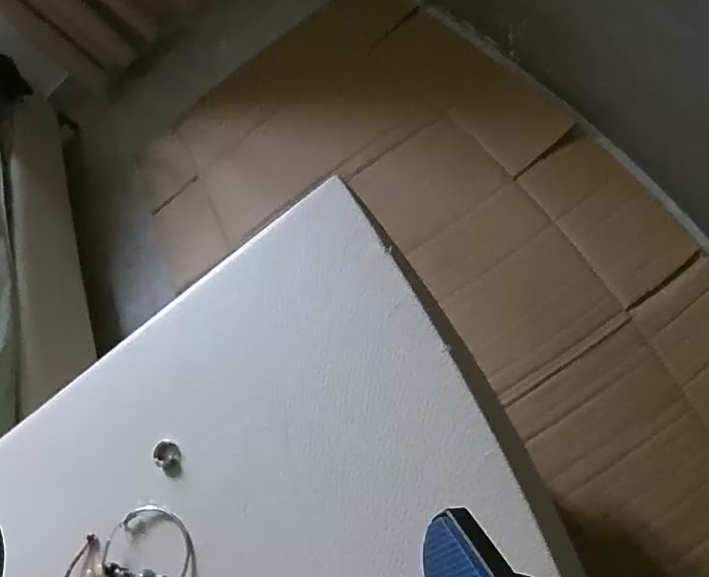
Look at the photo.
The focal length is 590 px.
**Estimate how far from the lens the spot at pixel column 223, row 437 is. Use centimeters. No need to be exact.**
25 centimeters.

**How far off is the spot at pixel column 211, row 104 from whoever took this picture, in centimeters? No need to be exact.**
121 centimeters.

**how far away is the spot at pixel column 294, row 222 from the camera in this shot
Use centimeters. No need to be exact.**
29 centimeters.

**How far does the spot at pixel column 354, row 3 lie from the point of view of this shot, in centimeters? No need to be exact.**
114 centimeters.

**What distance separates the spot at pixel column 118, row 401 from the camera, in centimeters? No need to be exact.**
29 centimeters.

